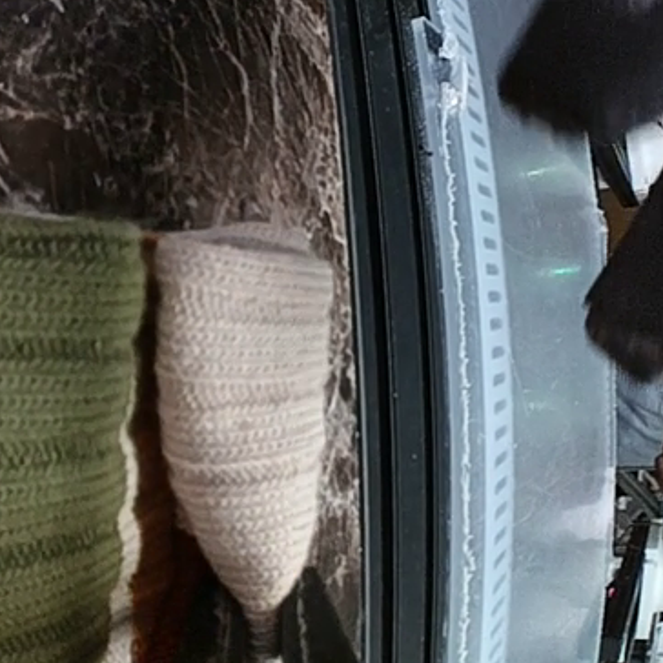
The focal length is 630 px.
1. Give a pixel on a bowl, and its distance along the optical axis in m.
no bowl in this image
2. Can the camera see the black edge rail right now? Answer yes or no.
yes
